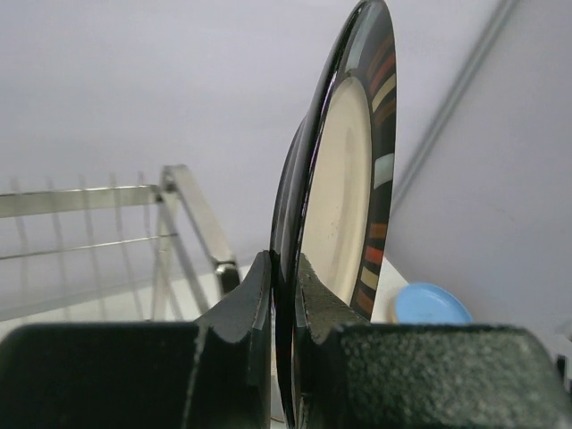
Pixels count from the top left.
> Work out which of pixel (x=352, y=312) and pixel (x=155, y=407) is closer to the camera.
pixel (x=155, y=407)
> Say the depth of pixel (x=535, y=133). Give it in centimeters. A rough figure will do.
~73 centimeters
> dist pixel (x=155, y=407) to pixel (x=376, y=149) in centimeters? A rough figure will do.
~23 centimeters
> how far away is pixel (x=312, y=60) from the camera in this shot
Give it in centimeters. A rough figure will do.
~61 centimeters
